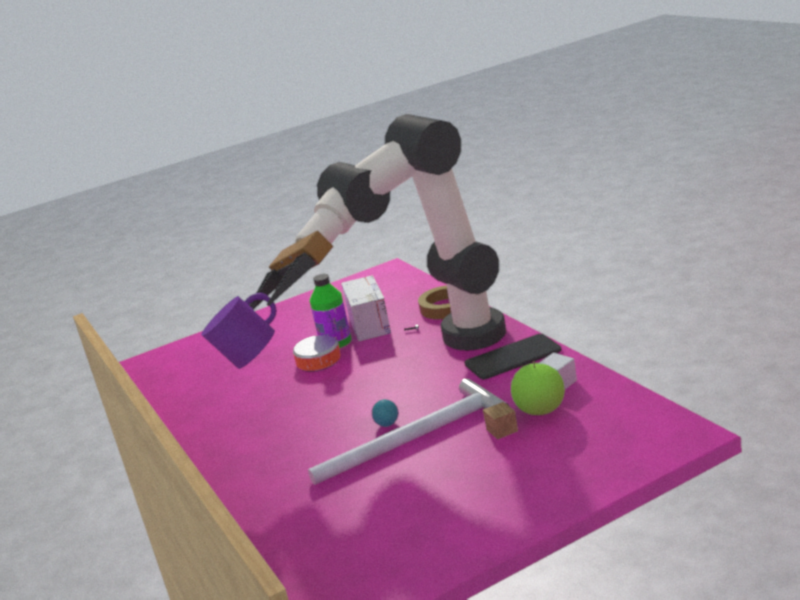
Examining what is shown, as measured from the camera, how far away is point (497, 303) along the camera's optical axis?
137.27 inches

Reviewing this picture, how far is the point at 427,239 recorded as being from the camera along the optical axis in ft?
13.659

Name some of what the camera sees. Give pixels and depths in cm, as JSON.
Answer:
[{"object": "ball", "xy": [385, 413], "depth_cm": 161.2}, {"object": "block", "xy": [500, 420], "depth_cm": 153.6}]

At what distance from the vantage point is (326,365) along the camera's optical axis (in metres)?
1.855

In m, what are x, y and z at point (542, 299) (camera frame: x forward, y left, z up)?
(3.452, -0.483, 0.002)

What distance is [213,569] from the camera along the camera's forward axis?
4.753 ft

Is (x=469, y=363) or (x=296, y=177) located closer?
(x=469, y=363)

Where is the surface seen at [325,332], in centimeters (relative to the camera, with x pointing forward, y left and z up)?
(191.7, 14.0, -6.1)

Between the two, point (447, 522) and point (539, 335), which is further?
point (539, 335)

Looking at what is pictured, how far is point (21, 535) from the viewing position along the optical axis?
2705mm

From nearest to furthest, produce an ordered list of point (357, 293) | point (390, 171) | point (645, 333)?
point (390, 171) < point (357, 293) < point (645, 333)

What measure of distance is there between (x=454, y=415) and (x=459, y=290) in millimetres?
281

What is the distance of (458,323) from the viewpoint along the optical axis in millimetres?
1838

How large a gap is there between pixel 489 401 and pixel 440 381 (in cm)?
15.6

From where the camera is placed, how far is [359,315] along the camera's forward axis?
192.2cm

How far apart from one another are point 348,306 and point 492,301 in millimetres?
1585

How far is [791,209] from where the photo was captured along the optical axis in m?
3.771

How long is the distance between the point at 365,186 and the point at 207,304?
2.364 meters
